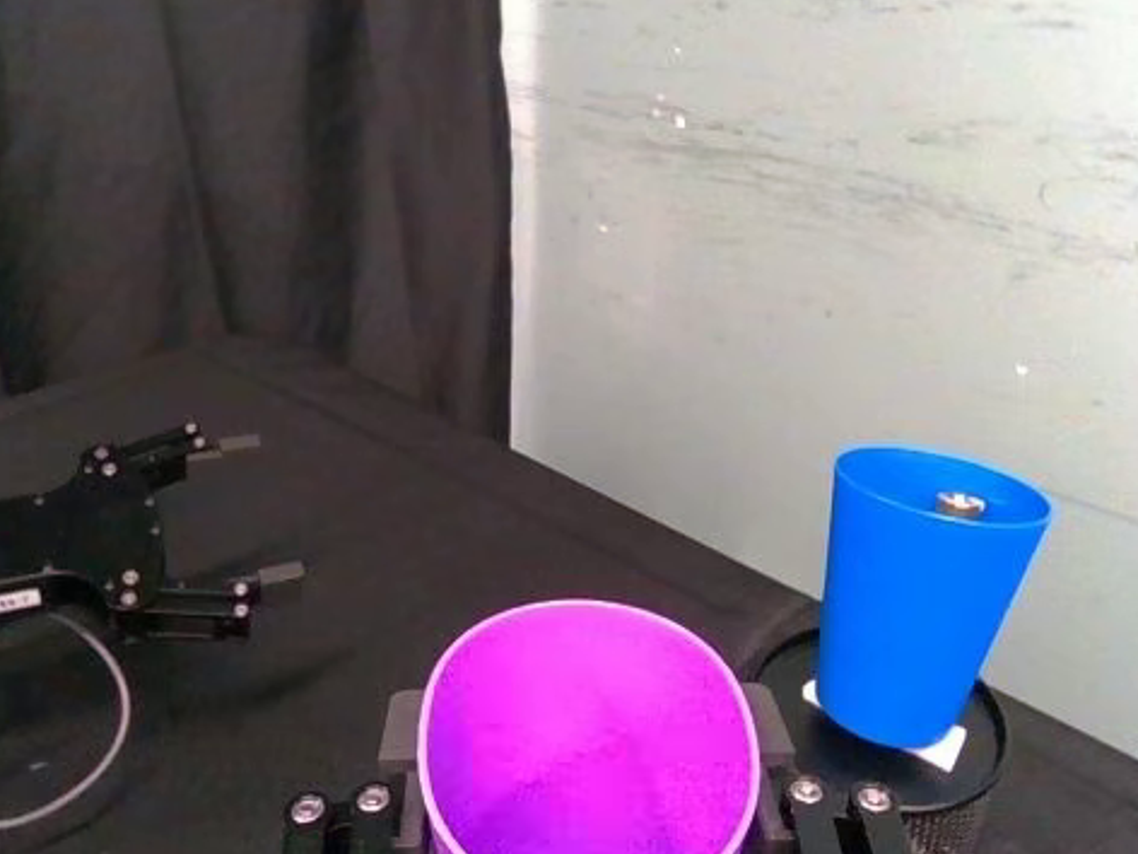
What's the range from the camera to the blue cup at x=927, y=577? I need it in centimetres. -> 27.2
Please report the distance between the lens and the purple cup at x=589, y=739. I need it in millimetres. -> 168
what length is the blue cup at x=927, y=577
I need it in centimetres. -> 9.5
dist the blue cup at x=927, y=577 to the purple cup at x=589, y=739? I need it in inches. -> 5.9
